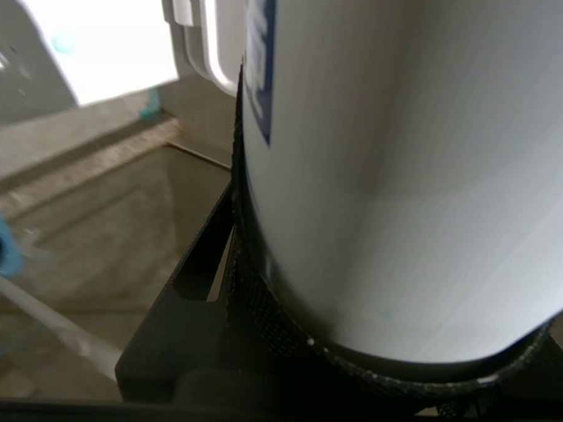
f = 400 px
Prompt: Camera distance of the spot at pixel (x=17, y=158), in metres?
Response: 0.662 metres

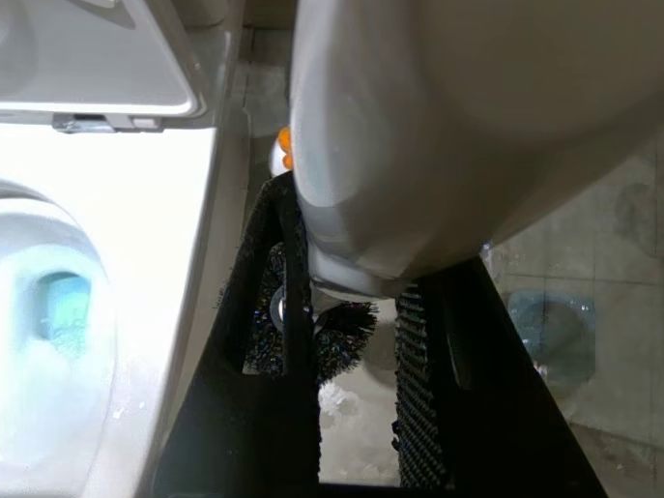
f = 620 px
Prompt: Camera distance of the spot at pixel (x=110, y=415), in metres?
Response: 0.504 metres

